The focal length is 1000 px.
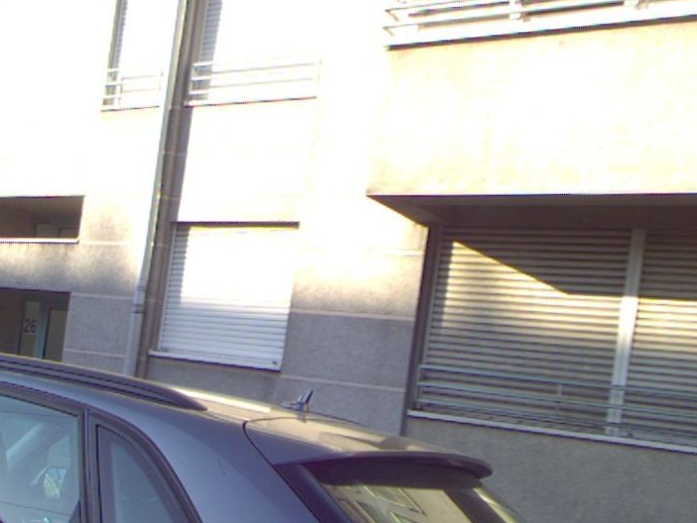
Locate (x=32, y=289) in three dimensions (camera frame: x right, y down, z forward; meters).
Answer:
(-3.50, 0.29, 10.88)

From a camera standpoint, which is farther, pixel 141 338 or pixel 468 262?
pixel 141 338

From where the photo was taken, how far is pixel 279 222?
31.0 feet

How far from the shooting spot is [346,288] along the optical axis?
8847 mm

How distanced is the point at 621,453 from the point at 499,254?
186 cm

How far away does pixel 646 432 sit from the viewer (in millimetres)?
7392

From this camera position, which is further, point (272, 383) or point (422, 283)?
point (272, 383)

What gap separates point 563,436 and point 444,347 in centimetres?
126

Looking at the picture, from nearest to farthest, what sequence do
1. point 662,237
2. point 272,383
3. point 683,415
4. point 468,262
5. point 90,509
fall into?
point 90,509 < point 683,415 < point 662,237 < point 468,262 < point 272,383

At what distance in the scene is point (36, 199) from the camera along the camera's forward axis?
11.1 metres

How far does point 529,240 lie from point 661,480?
2.09m

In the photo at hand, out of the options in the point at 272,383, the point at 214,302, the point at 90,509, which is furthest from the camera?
the point at 214,302

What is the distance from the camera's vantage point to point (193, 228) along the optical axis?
32.9 feet

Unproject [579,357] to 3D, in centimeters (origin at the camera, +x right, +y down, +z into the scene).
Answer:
(178, 73, 786)

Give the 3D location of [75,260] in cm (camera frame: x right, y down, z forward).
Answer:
(-295, 0, 1064)

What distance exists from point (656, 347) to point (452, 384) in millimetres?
1634

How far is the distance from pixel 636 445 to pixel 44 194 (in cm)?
689

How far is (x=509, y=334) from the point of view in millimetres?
8179

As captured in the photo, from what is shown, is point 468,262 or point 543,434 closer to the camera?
point 543,434

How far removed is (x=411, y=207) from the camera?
8.00 metres

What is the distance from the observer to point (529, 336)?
8.10 m

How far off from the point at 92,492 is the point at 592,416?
5.82 m

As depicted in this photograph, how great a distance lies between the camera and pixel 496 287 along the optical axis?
830 cm
